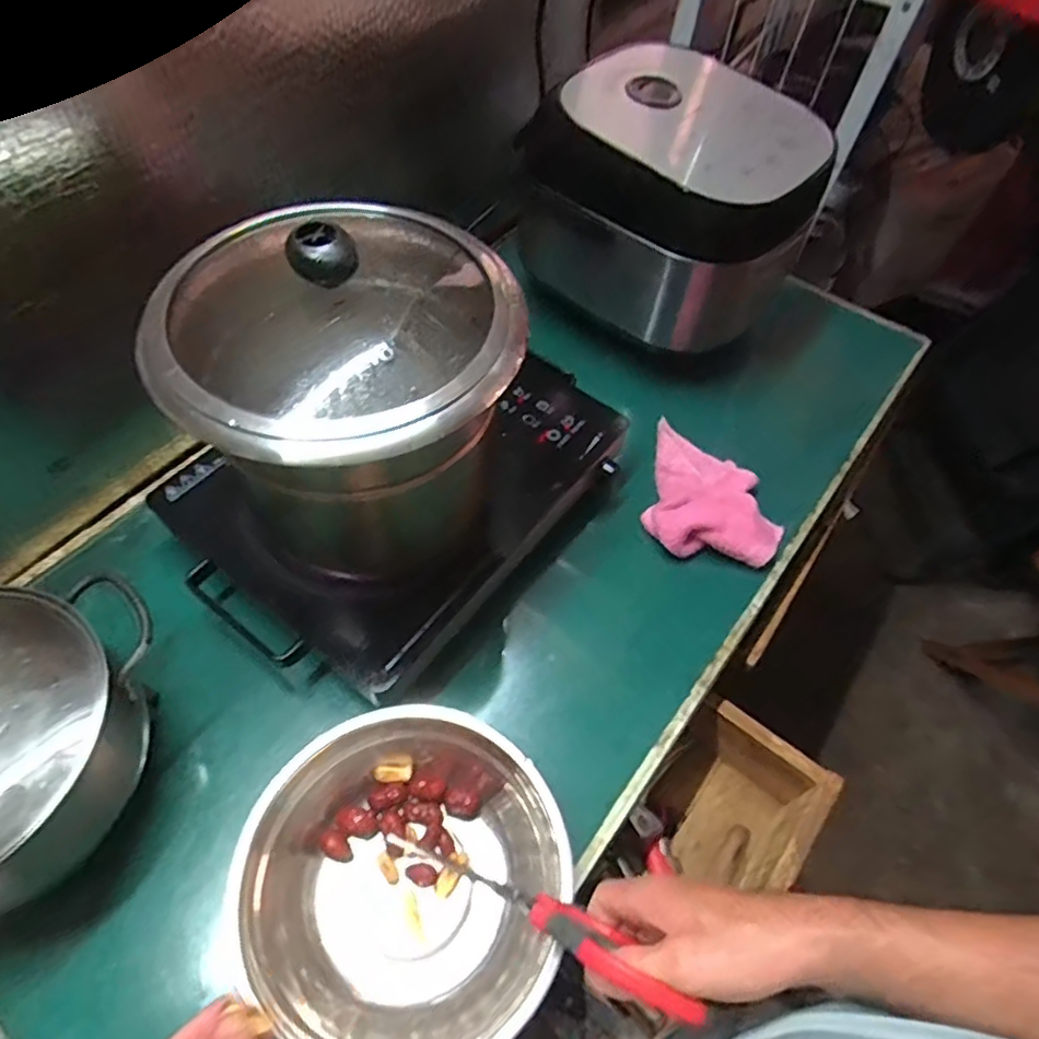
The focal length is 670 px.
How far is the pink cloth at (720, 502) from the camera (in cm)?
73.8
